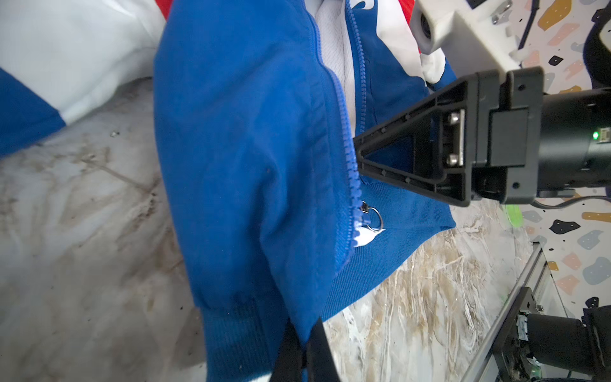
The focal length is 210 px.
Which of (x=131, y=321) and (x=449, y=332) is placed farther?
(x=449, y=332)

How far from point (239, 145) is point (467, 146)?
120 millimetres

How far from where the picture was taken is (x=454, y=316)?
260 mm

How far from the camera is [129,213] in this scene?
0.380 feet

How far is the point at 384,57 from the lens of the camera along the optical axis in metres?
0.230

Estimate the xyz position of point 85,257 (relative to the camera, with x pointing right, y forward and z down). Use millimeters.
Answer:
(-104, 103, 25)

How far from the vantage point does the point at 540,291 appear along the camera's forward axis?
0.444 metres

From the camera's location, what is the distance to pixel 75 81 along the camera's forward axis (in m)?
0.095

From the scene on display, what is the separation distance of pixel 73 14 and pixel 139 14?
2.6 centimetres

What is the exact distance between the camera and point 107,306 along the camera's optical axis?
0.103 metres

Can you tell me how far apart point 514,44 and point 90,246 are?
265mm

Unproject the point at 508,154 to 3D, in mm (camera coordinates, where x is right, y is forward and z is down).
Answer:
(108, 111, -23)

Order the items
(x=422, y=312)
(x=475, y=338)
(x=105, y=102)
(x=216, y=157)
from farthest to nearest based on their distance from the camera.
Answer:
(x=475, y=338)
(x=422, y=312)
(x=105, y=102)
(x=216, y=157)

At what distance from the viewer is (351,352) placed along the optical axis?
17.0cm

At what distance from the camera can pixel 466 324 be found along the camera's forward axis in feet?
0.886

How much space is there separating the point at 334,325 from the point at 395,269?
86mm

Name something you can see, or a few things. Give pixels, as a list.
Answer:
- zipper slider (371, 218)

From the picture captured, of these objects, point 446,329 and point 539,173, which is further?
point 446,329
